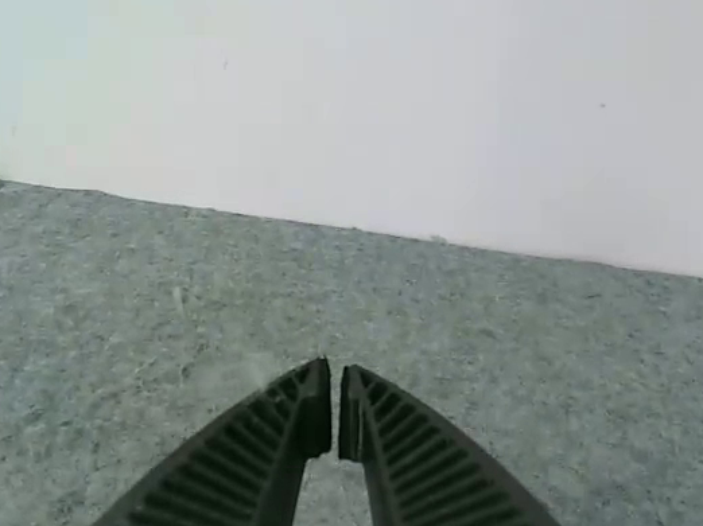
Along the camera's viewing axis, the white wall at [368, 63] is four hundred fifty-three millimetres out.
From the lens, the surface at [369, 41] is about four hundred forty-three millimetres away.
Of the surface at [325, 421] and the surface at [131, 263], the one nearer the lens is the surface at [325, 421].
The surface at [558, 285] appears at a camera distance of four hundred eighty millimetres.
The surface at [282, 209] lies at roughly five hundred fifty millimetres from the camera.
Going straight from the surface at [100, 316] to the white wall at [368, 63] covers two hundred seventy millimetres.
